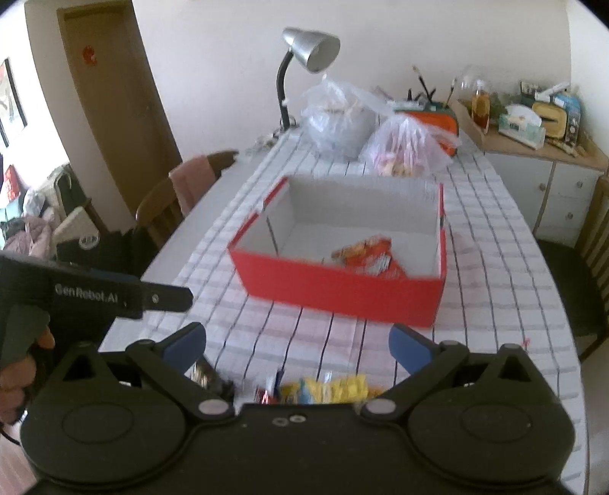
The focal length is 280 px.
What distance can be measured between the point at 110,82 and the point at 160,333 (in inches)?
93.51

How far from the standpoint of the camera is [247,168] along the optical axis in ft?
2.645

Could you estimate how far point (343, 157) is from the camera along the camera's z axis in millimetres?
718

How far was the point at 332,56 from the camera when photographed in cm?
67.2

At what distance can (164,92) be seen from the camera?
102.5cm

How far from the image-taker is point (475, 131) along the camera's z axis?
2.178 ft

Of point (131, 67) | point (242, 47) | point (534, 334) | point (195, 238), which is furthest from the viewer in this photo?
point (131, 67)

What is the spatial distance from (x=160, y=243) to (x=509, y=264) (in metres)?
0.905

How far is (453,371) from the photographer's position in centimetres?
6.8

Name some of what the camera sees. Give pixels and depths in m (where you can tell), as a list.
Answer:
- dark wrapped snack (207, 376): 0.306 m
- cluttered cabinet (542, 164)
- desk lamp (304, 61): 0.638 m
- red cardboard box (335, 284): 0.323 m
- orange-red snack packet (367, 253): 0.414 m

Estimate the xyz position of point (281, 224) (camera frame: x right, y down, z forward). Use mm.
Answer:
(-31, -60, 493)

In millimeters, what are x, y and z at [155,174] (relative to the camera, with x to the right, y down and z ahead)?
(-1326, -783, 2319)

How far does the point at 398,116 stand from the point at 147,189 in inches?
91.63

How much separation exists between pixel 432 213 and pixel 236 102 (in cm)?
95.1

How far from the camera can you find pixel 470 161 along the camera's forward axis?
24.76 inches

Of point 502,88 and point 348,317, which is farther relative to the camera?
point 502,88

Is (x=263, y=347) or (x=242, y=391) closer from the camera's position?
(x=242, y=391)

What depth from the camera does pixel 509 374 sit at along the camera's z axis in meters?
0.066
